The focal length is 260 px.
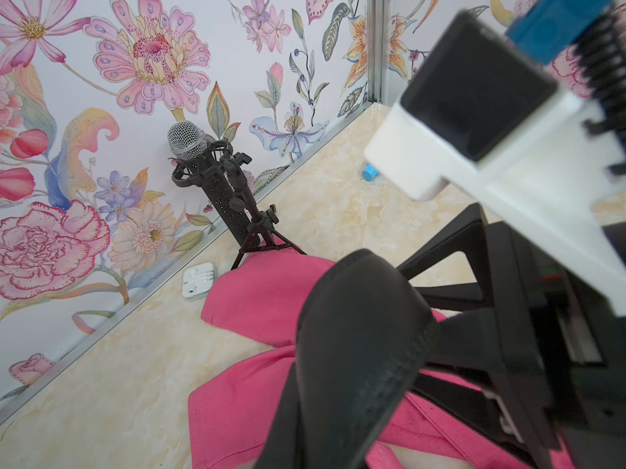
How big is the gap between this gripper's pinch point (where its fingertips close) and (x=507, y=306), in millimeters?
75

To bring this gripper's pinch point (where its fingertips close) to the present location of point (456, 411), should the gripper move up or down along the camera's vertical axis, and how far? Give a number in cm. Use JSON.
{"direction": "down", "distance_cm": 2.9}

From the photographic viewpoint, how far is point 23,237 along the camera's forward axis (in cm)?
34.9

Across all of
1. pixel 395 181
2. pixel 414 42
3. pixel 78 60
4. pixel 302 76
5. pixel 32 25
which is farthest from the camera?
pixel 414 42

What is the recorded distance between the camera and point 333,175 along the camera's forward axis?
1.908ft

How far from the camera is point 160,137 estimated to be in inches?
16.18

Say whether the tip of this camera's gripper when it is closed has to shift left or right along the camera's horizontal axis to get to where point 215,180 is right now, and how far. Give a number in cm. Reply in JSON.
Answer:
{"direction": "left", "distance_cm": 14.3}

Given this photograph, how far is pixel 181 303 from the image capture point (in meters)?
0.464

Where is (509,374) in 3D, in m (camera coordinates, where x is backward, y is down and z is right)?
(-0.084, 0.041, 0.062)

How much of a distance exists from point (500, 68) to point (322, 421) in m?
0.088

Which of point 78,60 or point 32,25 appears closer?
point 32,25

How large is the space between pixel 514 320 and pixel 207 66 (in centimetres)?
48.7

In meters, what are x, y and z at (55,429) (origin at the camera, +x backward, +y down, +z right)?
(-0.388, 0.268, -0.377)

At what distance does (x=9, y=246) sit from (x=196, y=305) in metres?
0.250

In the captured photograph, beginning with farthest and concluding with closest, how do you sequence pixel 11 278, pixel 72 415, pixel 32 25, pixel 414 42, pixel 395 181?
pixel 414 42 → pixel 72 415 → pixel 11 278 → pixel 32 25 → pixel 395 181

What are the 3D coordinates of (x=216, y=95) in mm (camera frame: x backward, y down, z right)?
(-442, -221, -164)

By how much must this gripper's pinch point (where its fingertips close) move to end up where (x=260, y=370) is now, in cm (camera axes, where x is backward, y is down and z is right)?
(-26.2, 12.3, -7.0)

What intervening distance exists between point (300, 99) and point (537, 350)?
1.947 ft

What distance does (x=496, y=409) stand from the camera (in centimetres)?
12.1

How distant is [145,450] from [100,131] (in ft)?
1.334

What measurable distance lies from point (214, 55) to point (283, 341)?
1.407ft

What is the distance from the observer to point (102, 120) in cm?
35.0

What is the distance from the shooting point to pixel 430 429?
295mm

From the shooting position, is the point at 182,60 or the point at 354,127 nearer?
the point at 182,60

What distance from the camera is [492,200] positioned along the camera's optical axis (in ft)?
0.240

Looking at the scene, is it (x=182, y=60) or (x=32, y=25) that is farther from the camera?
(x=182, y=60)

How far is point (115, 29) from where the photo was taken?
31.9 cm
